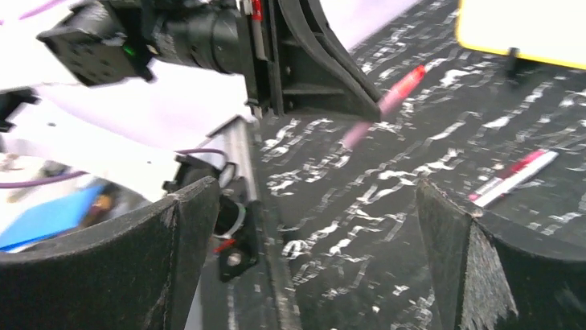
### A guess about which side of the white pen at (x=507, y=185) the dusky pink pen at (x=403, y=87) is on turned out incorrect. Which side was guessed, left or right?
Right.

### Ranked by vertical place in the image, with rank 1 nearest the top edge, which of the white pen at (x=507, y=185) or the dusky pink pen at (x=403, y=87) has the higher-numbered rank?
The white pen.

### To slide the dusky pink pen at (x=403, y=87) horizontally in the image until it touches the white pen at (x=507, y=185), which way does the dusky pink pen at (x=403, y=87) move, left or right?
Right.

